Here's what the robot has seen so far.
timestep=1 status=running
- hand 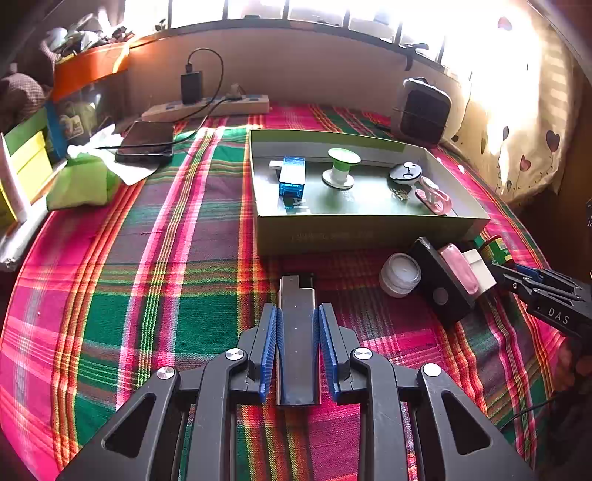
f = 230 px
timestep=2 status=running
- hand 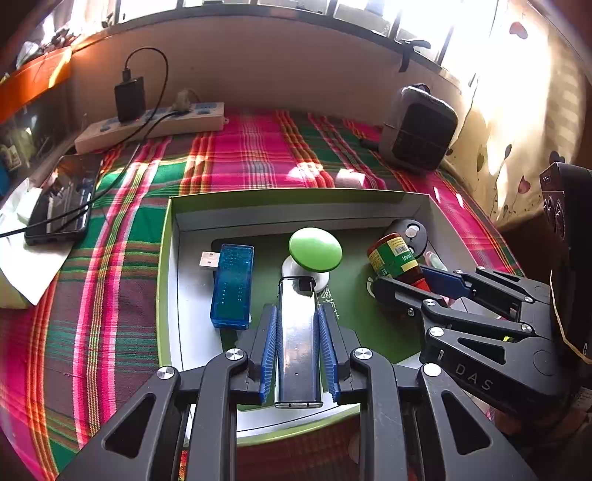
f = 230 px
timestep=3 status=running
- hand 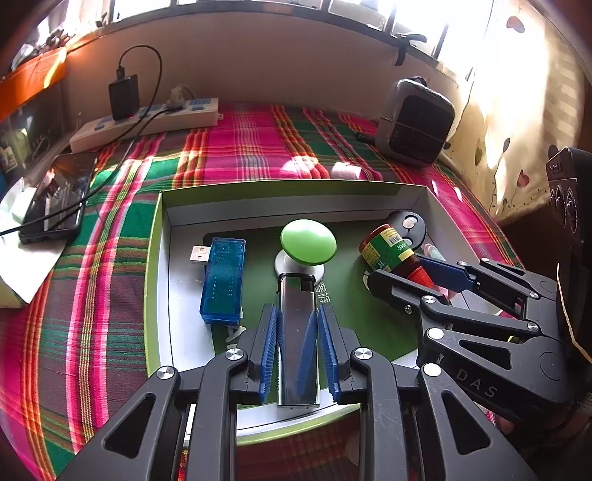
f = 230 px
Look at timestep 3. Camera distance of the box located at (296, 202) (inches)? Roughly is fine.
about 7 in

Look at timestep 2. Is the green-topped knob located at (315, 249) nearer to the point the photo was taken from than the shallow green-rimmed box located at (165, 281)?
no

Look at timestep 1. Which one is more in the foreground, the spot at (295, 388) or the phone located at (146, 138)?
the spot at (295, 388)

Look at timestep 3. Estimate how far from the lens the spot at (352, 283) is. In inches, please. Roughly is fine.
about 6 in

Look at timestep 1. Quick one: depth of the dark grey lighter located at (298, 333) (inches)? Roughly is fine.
about 4 in

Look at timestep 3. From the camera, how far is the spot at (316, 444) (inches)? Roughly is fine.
about 4 in

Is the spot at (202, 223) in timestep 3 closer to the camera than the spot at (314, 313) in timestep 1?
no

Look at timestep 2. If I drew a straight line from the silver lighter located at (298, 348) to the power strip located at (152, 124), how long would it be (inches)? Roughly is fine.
about 13 in

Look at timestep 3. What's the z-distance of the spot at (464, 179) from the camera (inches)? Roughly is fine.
about 15 in

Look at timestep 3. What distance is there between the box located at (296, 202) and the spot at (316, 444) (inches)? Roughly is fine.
about 6 in

